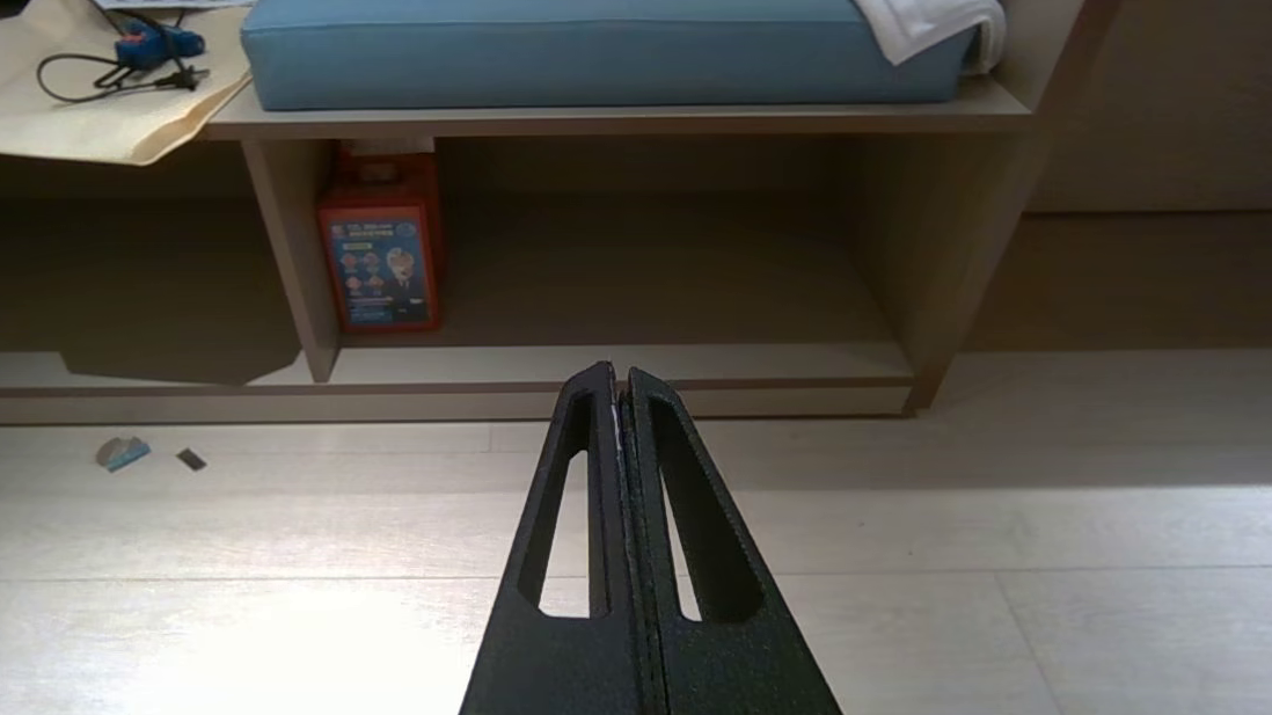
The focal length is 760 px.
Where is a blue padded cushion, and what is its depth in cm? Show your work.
Location: (345, 52)
Edge pixels: (248, 54), (964, 54)
Span in the image = 964 - 248 = 716 px
Real span: about 69.6 cm
Distance = focal length * real span / span in the image = 760 * 69.6 / 716 = 73.9 cm
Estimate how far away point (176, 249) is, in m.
1.206
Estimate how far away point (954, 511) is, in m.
0.930
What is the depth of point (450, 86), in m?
0.746
